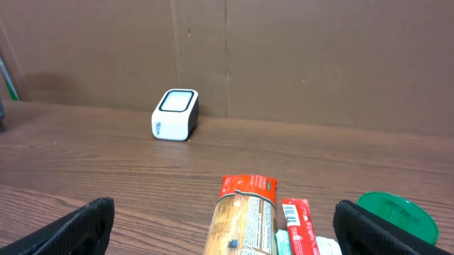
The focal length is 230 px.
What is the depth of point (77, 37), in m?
0.690
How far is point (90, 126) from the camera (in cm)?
62.1
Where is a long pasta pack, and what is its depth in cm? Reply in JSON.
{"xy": [243, 227], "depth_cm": 26.6}
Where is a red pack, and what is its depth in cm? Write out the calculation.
Pixel: (301, 234)
Opposite edges: (288, 229), (311, 224)
Size in pixels = √((311 - 288)² + (229 - 224)²) = 24 px
Physical size ≈ 2.8 cm
Depth = focal length · physical size / size in pixels = 230 · 2.8 / 24 = 26.8 cm
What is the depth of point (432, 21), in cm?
45.4
